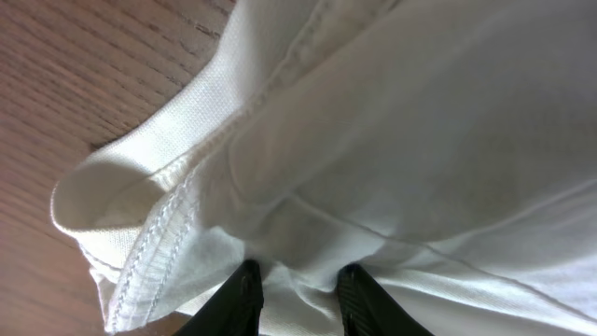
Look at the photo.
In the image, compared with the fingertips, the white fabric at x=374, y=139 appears higher.
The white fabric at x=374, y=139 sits 0.055 m from the gripper's fingertips.
